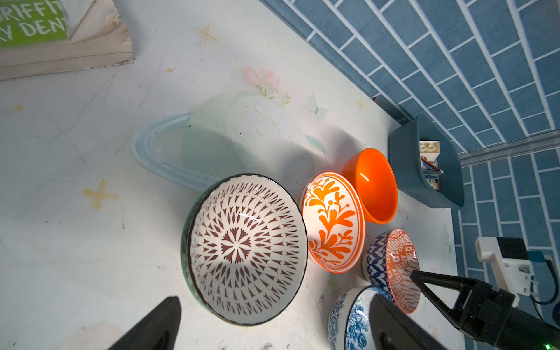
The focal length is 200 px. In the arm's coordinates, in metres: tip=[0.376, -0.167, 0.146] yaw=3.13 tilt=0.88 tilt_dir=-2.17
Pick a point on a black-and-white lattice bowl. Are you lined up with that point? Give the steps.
Black-and-white lattice bowl: pixel (247, 248)
Spot straight below the gripper: (211, 269)
Offset right in the picture: about 0.040 m
Offset up in the picture: about 0.014 m
Picture right, in the arm's axes = (cos(yaw), sin(yaw)) = (cos(3.13), sin(3.13)) = (-1.000, 0.012)
Picture up, in the arm's axes = (-sin(yaw), cos(yaw)) = (-0.012, -1.000)
Move = offset right * picture right + offset up * picture up = 0.040 * (-1.000, 0.012) + 0.014 * (-0.012, -1.000) = (-0.040, -0.014) m
New position = tip + move = (0.376, -0.167) + (-0.040, -0.014) = (0.336, -0.181) m
Distance to move = sqrt((-0.040)^2 + (-0.014)^2) = 0.042 m
Lined up (within 0.02 m)? 0.042 >= 0.02, so no
